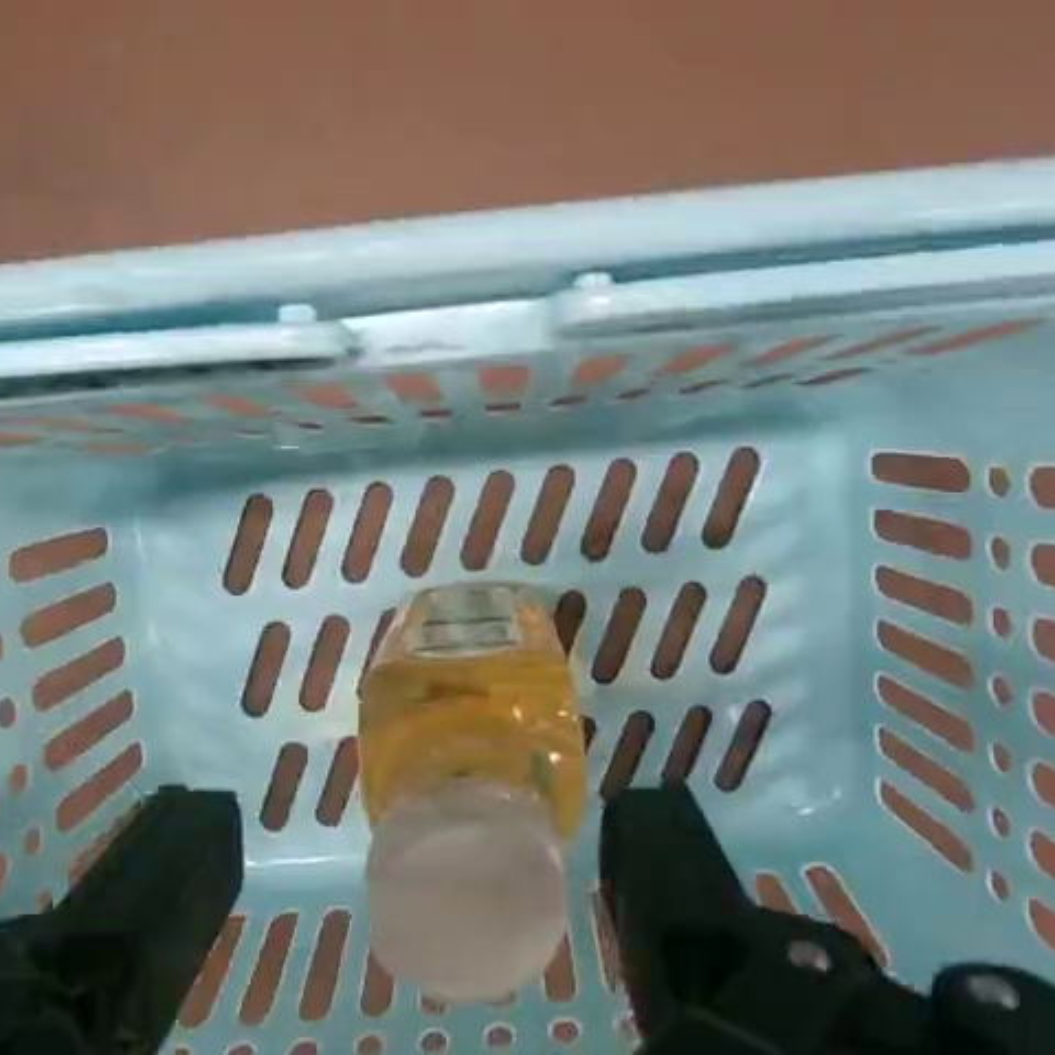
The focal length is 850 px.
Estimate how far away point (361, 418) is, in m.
0.253
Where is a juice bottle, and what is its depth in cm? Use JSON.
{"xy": [467, 715], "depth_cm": 20.2}
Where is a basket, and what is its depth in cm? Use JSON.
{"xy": [823, 460], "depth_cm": 30.0}
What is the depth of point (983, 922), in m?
0.241
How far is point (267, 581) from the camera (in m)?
0.311
